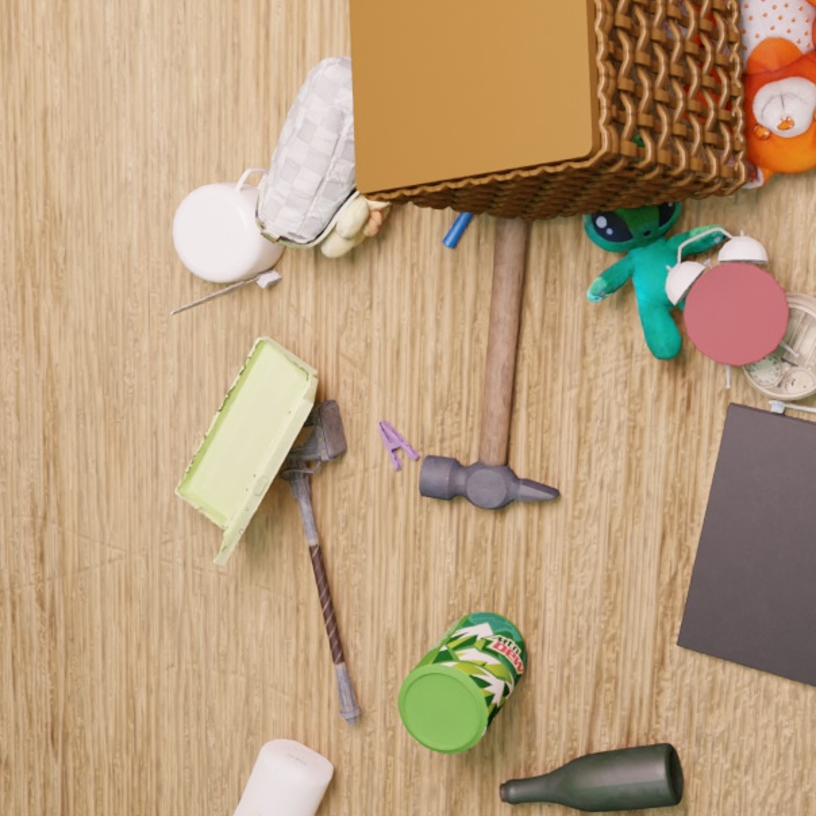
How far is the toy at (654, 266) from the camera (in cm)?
107.0
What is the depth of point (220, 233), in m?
1.142
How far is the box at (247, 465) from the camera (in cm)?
115.9
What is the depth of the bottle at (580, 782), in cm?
116.1
